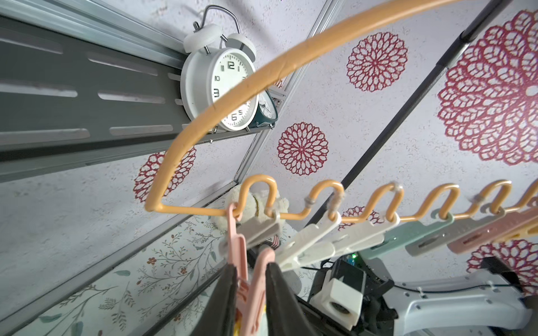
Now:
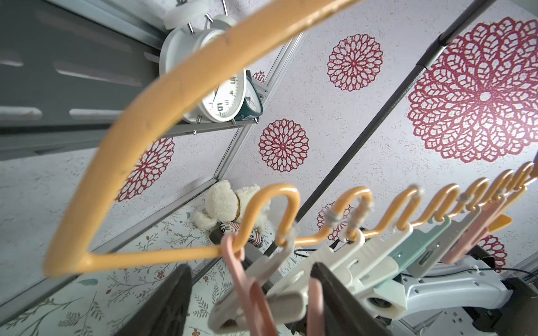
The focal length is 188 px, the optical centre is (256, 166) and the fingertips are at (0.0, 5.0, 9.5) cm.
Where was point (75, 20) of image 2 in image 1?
[113, 54]
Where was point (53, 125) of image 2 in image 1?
[97, 141]
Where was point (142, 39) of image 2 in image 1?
[166, 62]
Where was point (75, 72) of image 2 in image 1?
[114, 95]
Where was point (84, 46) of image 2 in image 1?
[121, 75]
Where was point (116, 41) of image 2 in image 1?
[145, 67]
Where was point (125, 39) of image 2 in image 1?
[152, 63]
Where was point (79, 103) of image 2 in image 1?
[118, 122]
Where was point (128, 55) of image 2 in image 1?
[155, 77]
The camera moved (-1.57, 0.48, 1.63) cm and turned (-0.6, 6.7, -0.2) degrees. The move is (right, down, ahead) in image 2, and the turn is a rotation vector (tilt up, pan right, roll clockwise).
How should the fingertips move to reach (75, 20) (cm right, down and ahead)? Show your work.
Match in image 1: (113, 54)
Lens distortion: small
Corrected for the turn = (113, 54) rotated by (0.6, -6.7, 0.2) degrees = (74, 39)
Shift in y = 39 - 20 = 19 px
Pixels from centre = 39 - 166 = -127 px
Depth = (focal length * move down - pixels from centre * move ahead) / shift = (188 * 0.48 - (-127) * 1.63) / 19 = (90.24 - (-207.01)) / 19 = 297.25 / 19 = 15.6 cm
Right of the camera ≈ -15.0 cm
Down from the camera ≈ -11.5 cm
Offset = (right, down, depth) - fingertips = (-15.0, -11.5, 15.6) - (0.0, 5.0, 9.5) = (-15.0, -16.5, 6.1) cm
Between the fingers? no
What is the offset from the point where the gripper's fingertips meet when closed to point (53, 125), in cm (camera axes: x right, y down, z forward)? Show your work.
Match in image 1: (97, 141)
Lens distortion: small
Corrected for the turn = (97, 141) rotated by (0.6, -6.7, 0.2) degrees = (55, 135)
Shift in y = 135 - 125 = 10 px
Pixels from centre = 135 - 166 = -31 px
Depth = (focal length * move down - pixels from centre * move ahead) / shift = (188 * 0.48 - (-31) * 1.63) / 10 = (90.24 - (-50.53)) / 10 = 140.77 / 10 = 14.1 cm
Right of the camera ≈ -15.3 cm
Down from the camera ≈ -2.9 cm
Offset = (right, down, depth) - fingertips = (-15.3, -2.9, 14.1) - (0.0, 5.0, 9.5) = (-15.3, -7.9, 4.6) cm
Between the fingers? no
